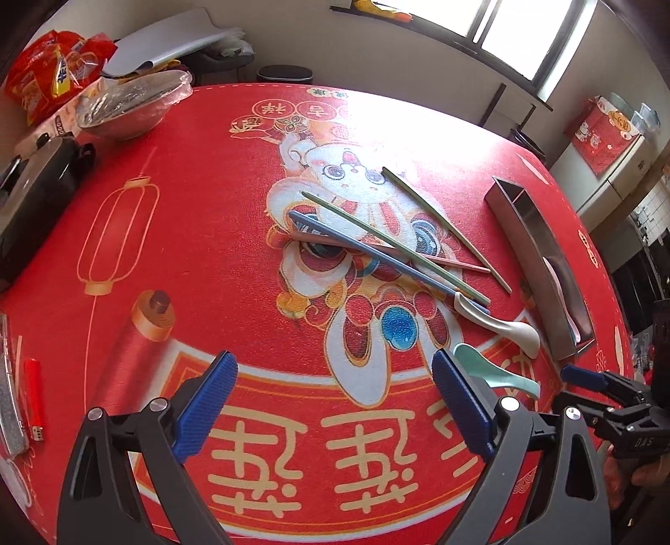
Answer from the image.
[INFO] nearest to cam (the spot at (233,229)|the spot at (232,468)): The spot at (232,468)
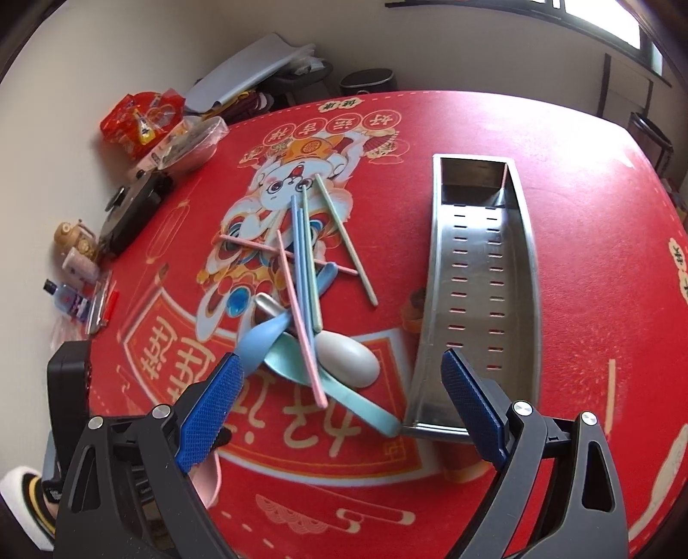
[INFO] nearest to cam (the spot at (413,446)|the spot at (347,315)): The spot at (413,446)
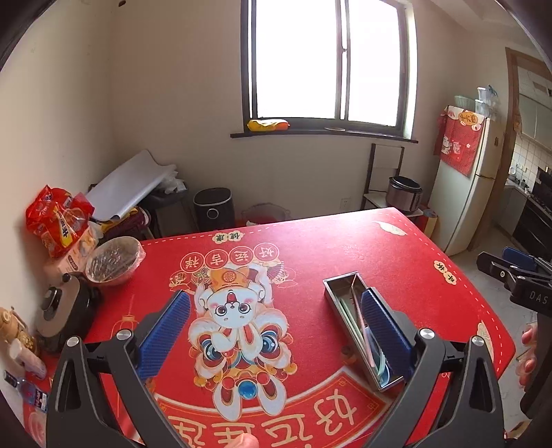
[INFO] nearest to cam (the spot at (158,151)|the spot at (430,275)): The spot at (430,275)
